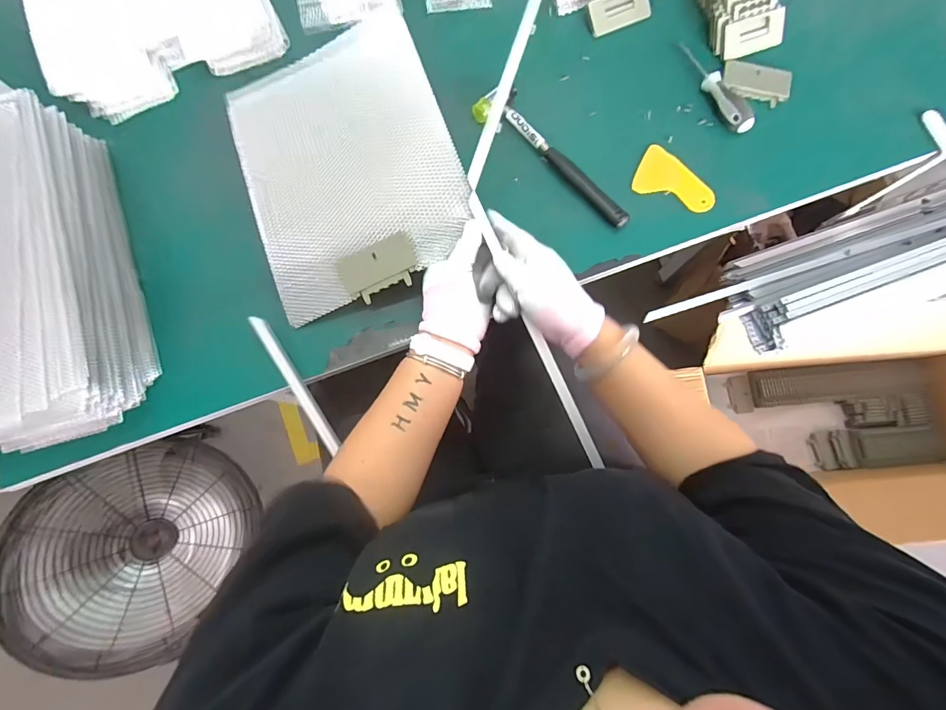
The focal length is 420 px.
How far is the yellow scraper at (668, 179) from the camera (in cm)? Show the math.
Edges: (634, 171), (715, 199)
Physical span across the line of sight ~ 10.8 cm
Apparent span = sqrt((715 - 634)**2 + (199 - 171)**2) = 86 px
Depth = focal length * physical span / apparent span = 420 * 10.8 / 86 = 52.7 cm
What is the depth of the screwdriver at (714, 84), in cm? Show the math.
Edges: (680, 43), (750, 130)
Physical span across the line of sight ~ 14.4 cm
Apparent span = sqrt((750 - 680)**2 + (130 - 43)**2) = 112 px
Depth = focal length * physical span / apparent span = 420 * 14.4 / 112 = 54.0 cm
